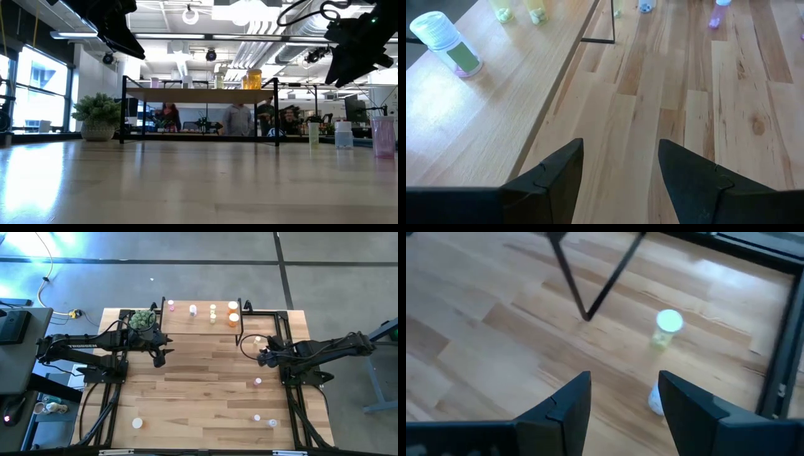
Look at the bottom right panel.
To center the gripper on the yellow-green bottle near (666, 328), go left or right? Tell me briefly.
Answer:
Right for the yellow-green bottle near (666, 328).
Is the yellow-green bottle near (666, 328) still farther away than 13 cm along the line the tool tip is pointing? True or false?
Answer:
false
